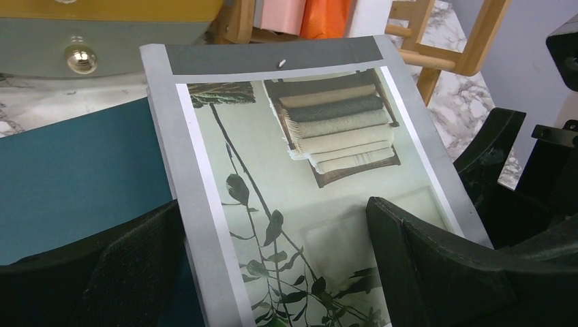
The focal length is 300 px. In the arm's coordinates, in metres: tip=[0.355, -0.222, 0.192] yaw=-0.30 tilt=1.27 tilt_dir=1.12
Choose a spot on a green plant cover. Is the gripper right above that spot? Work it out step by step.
Green plant cover: at (307, 170)
Where the gripper would land: (277, 203)
Offset right in the image ≈ 0.012 m
Offset up in the image ≈ 0.017 m
Image right, in the arm's axes = (cos(yaw), sin(yaw)) = (cos(-0.30), sin(-0.30)) = (0.955, -0.296)
Image up, in the arm's axes = (-sin(yaw), cos(yaw)) = (0.296, 0.955)
Move = offset right × image right + offset up × image up = 0.012 × (0.955, -0.296) + 0.017 × (0.296, 0.955) = (0.016, 0.013) m
Goal = tip + move = (0.355, -0.222) + (0.016, 0.013) = (0.371, -0.209) m
Length of the move = √(0.016² + 0.013²) = 0.021 m
Lined up (within 0.02 m)? 0.021 ≥ 0.02, so no
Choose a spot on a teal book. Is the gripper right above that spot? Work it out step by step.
Teal book: at (75, 184)
Where the gripper would land: (277, 203)
Offset right in the image ≈ -0.091 m
Offset up in the image ≈ 0.005 m
Image right, in the arm's axes = (cos(yaw), sin(yaw)) = (cos(-0.30), sin(-0.30)) = (0.955, -0.296)
Image up, in the arm's axes = (-sin(yaw), cos(yaw)) = (0.296, 0.955)
Move = offset right × image right + offset up × image up = -0.091 × (0.955, -0.296) + 0.005 × (0.296, 0.955) = (-0.085, 0.032) m
Goal = tip + move = (0.355, -0.222) + (-0.085, 0.032) = (0.270, -0.190) m
Length of the move = √((-0.085)² + 0.032²) = 0.091 m
Lined up (within 0.02 m)? 0.091 ≥ 0.02, so no
